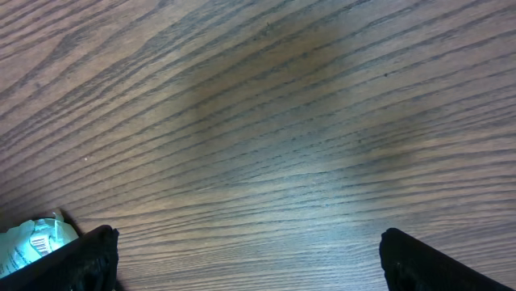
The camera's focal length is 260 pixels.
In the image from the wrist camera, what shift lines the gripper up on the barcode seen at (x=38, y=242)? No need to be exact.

17 cm left; 8 cm down

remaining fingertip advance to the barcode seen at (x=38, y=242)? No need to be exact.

8 cm

